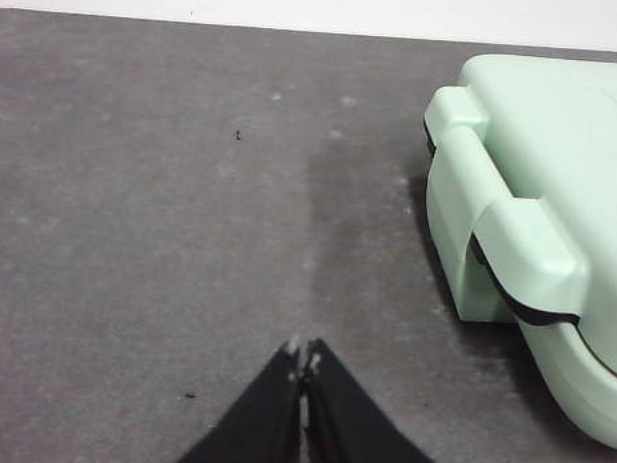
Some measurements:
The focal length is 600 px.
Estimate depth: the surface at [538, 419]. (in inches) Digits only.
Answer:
10.2
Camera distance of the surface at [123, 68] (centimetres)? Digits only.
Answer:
54.3
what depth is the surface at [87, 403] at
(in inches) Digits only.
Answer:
9.7
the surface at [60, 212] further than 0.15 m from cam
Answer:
yes
